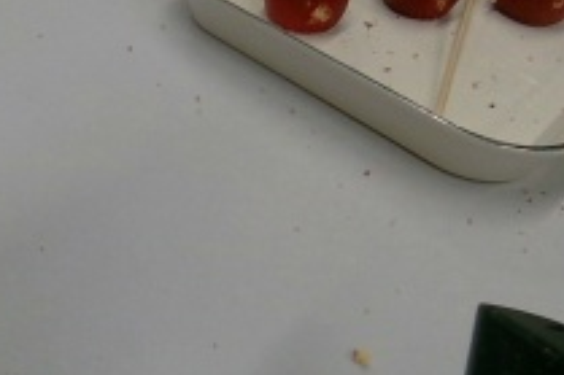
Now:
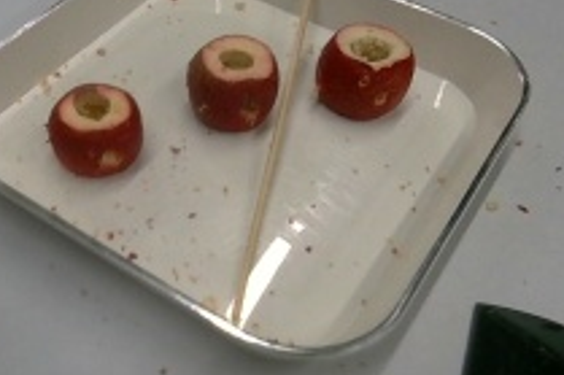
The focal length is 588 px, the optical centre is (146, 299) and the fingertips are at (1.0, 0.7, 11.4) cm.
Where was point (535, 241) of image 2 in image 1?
out of view
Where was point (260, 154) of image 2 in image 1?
[444, 37]
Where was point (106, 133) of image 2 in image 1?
out of view
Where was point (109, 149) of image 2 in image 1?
[323, 3]
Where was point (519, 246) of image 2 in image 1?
out of view
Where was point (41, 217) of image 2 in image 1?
[256, 51]
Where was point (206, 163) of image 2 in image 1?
[397, 36]
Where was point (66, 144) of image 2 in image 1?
out of view
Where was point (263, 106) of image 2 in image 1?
out of view
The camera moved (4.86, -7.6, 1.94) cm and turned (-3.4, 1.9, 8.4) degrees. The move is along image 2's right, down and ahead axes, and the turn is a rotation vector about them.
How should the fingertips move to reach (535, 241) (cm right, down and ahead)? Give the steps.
Match in image 1: out of view, so can't triangulate
Depth by eye ≈ 17.6 cm
Right of the camera ≈ 11.8 cm
Down from the camera ≈ -1.8 cm
Offset = (right, down, depth) - fingertips = (11.8, -1.8, 17.6) - (1.0, 0.7, 11.4) = (10.8, -2.5, 6.2) cm
Between the fingers? no
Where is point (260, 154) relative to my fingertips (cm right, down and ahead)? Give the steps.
Match in image 1: (444, 37)
Lens distortion: small
With the camera's turn undone = (444, 37) rotated by (3.4, -1.9, -8.4) degrees = (384, -42)
Parallax in y = -42 - 154 = -196 px
Pixels from centre = -42 - 299 = -341 px
Depth = (focal length × move down - pixels from centre × move ahead) / parallax = (588 × (-7.6) - (-341) × 1.94) / (-196) = (-4468.8 - (-661.54)) / (-196) = -3807.26 / (-196) = 19.4 cm
Right of the camera = (x - centre x) × depth / focal length = (260 - 146) × 19.4 / 588 = 3.8 cm
Down from the camera = (y - centre y) × depth / focal length = (154 - 299) × 19.4 / 588 = -4.8 cm
Offset = (right, down, depth) - fingertips = (3.8, -4.8, 19.4) - (1.0, 0.7, 11.4) = (2.8, -5.5, 8.0) cm
Between the fingers? no
